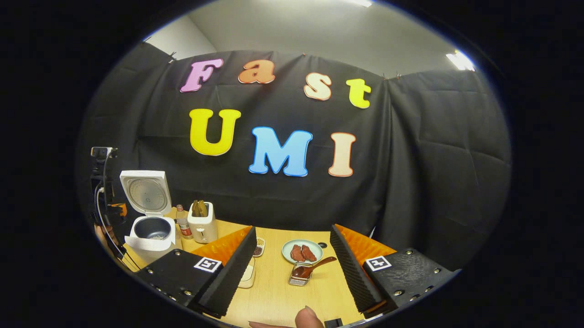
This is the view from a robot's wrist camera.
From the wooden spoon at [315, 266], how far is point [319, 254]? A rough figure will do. 0.21 meters
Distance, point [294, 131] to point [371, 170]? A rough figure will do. 0.59 meters
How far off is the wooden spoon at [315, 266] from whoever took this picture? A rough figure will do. 0.39 meters
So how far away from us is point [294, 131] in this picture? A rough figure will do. 0.82 meters
